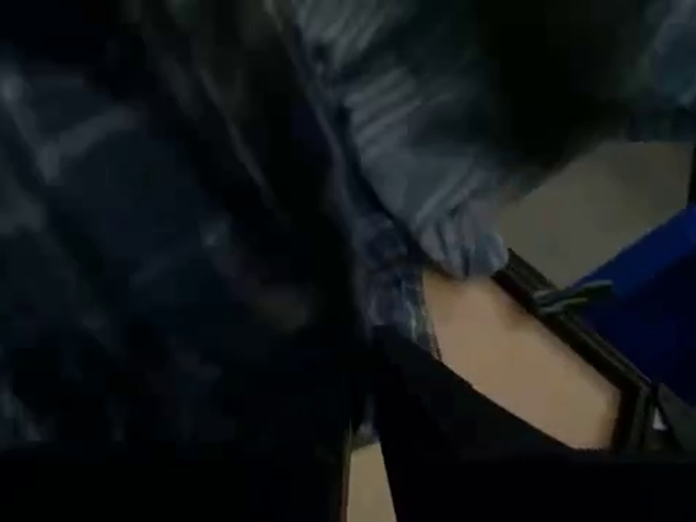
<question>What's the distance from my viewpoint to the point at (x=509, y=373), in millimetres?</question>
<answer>418</answer>
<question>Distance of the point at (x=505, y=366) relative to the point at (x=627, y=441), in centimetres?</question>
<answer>12.4</answer>
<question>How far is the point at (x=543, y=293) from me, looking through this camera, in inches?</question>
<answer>18.2</answer>
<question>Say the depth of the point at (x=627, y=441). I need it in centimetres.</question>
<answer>42.0</answer>
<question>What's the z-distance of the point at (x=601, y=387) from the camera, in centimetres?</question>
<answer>45.5</answer>
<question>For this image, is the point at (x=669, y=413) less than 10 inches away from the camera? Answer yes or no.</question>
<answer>no</answer>
